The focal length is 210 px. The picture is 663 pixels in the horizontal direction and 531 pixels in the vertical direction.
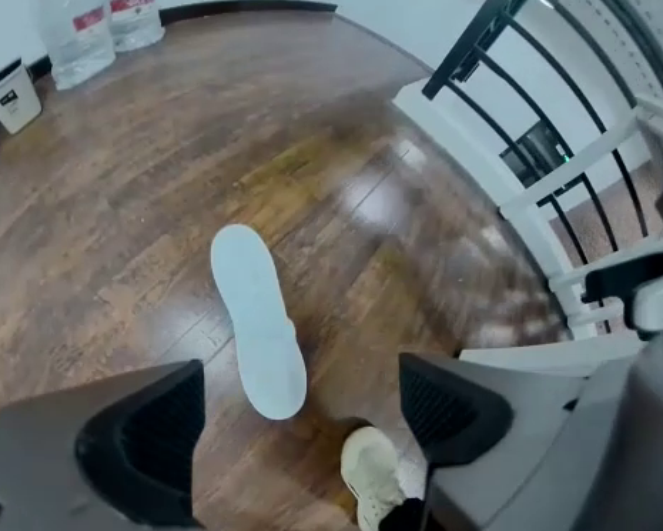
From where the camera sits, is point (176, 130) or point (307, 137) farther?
point (307, 137)

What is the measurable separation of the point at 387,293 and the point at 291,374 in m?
0.282

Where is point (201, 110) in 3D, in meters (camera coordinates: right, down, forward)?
(-0.365, -0.456, 0.469)

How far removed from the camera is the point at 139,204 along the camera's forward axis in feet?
1.120

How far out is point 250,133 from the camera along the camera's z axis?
505 millimetres

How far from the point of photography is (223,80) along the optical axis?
53.7 centimetres

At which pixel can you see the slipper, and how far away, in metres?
(255, 321), 0.379 metres

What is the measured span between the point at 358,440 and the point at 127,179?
752mm

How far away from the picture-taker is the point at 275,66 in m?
0.660

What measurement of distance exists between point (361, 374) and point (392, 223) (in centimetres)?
39.4

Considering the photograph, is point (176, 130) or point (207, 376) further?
point (176, 130)

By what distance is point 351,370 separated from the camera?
424mm

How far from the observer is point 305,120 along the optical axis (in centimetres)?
60.0

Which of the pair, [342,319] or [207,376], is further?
[342,319]

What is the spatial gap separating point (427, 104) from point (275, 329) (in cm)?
107.4

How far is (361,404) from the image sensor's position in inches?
16.12

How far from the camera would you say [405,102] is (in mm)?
829

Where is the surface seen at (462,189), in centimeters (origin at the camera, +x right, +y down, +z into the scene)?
(55.6, -31.1, 82.2)
